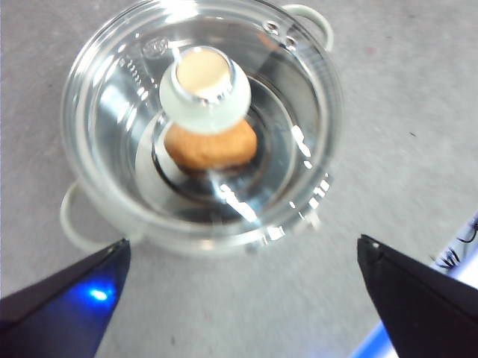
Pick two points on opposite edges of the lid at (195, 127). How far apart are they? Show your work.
Physical size ~ 23.8 cm
Edges: (62, 127), (340, 127)
Size in pixels = 340 - 62 = 278 px
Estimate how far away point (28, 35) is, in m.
0.466
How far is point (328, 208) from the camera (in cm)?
42.9
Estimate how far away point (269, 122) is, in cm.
40.2
